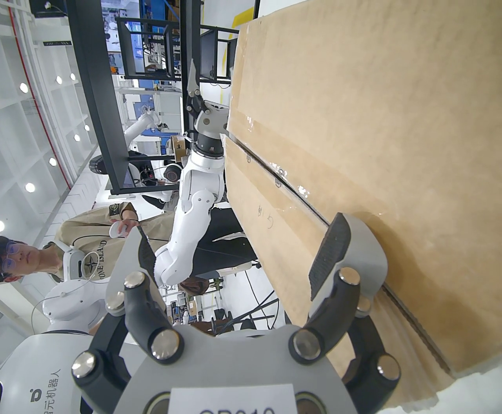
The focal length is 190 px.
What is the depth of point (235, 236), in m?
0.990
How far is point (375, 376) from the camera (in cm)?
5.7
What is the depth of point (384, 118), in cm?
8.2
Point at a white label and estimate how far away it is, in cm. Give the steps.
Position in the image: (232, 399)
Endpoints: (170, 398), (295, 398)
Size in pixels = 295 - 170 = 125 px
Physical size ≈ 3.1 cm
Depth = focal length * physical size / size in pixels = 190 * 3.1 / 125 = 4.7 cm
